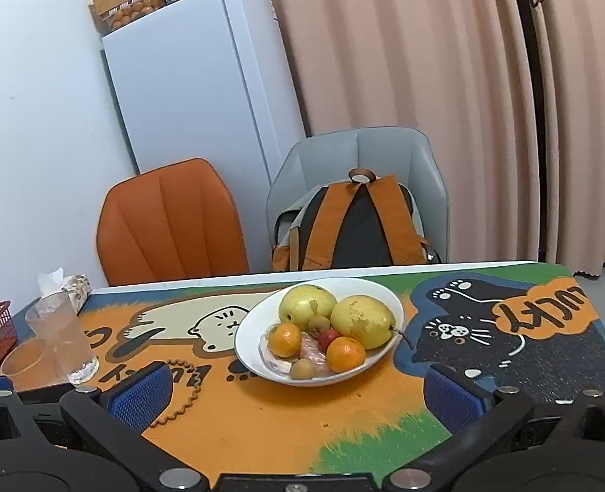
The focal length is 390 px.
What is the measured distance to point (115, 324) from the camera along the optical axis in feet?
2.133

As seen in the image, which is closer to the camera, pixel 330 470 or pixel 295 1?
pixel 330 470

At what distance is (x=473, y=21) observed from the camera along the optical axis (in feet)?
4.192

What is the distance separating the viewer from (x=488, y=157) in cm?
150.5

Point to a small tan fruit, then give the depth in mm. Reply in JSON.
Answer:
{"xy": [302, 369], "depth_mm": 403}

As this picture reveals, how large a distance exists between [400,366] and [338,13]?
1467 mm

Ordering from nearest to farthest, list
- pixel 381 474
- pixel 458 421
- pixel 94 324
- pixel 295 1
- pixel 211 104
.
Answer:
pixel 458 421 → pixel 381 474 → pixel 94 324 → pixel 211 104 → pixel 295 1

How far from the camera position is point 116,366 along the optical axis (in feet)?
1.735

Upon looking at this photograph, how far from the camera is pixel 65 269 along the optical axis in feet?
3.343

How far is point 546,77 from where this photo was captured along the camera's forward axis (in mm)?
1248

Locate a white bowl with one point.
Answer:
(382, 295)

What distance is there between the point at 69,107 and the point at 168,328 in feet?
3.017

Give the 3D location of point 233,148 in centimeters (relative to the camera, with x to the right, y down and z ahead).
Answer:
(-22.4, -32.0, 124.6)

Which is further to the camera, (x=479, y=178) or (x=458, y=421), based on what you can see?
(x=479, y=178)

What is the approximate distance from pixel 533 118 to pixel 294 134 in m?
0.974

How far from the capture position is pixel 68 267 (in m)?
1.034

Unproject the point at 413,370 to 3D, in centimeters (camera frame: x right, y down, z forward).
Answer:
(12.5, 13.8, 41.0)

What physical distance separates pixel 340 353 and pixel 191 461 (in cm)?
19.6

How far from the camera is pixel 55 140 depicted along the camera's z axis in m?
1.003
